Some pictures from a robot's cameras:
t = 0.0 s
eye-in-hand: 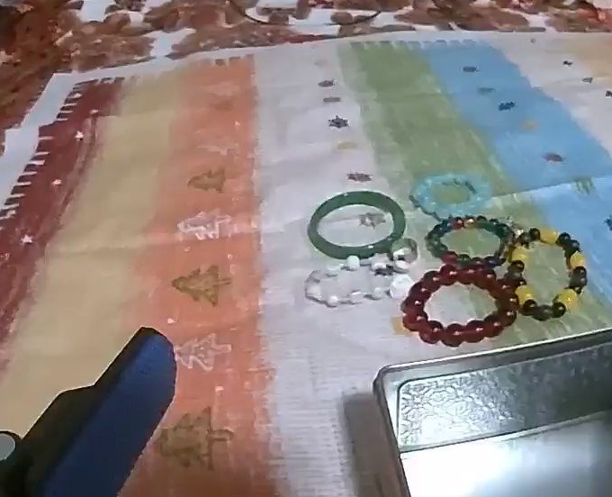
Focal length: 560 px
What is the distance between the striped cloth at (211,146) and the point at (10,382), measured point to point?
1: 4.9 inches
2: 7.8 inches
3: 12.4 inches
3
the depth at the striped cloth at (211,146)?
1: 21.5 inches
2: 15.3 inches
1
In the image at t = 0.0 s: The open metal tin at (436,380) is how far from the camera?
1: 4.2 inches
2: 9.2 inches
2
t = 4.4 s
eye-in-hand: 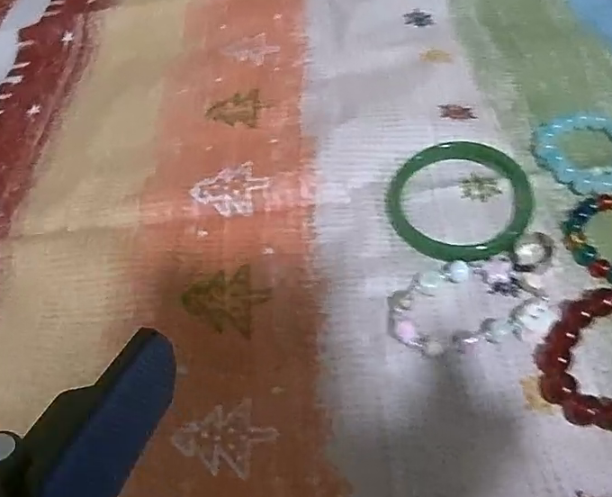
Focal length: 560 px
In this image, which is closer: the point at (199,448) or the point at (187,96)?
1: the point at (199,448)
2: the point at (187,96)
1
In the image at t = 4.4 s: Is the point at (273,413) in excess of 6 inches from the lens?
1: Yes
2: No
1
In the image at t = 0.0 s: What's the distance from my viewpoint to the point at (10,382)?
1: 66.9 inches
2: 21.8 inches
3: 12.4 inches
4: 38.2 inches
3
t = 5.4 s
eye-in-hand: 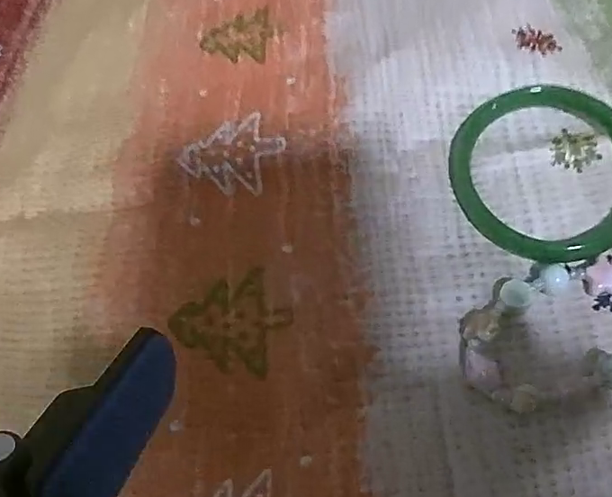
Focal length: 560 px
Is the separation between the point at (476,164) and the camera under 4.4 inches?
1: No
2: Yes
1
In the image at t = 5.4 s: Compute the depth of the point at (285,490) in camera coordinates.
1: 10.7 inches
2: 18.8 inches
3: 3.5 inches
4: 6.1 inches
4
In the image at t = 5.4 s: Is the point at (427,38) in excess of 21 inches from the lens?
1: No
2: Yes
1
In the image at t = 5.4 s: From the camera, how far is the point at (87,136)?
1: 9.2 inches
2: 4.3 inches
1
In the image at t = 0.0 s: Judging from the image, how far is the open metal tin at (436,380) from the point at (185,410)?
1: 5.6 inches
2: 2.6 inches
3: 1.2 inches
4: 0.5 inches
1
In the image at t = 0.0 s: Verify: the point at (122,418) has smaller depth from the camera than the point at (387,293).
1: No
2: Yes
2
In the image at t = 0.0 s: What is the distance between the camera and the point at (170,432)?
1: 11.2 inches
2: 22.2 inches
1
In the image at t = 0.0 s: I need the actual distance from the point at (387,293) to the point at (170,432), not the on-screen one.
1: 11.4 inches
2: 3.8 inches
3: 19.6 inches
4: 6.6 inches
4
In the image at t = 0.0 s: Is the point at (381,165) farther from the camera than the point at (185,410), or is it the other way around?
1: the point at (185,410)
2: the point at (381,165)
2
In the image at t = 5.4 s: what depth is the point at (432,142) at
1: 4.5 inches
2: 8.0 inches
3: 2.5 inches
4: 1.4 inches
2
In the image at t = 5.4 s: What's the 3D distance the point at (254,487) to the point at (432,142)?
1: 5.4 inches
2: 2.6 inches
1
